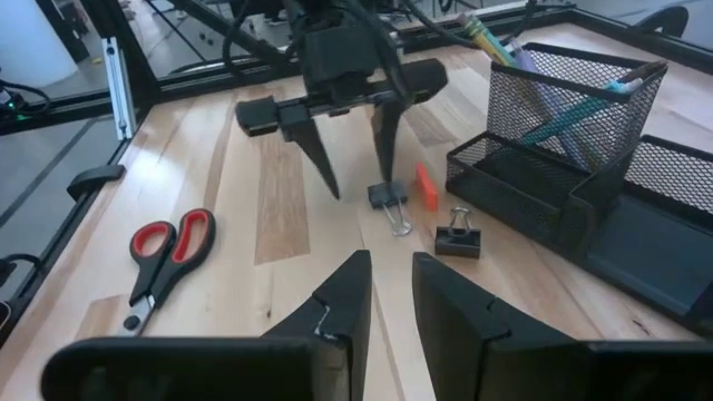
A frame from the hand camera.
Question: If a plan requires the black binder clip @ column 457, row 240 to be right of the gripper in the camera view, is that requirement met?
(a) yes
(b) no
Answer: a

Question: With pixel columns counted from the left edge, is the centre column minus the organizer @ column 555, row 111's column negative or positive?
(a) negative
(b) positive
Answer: a

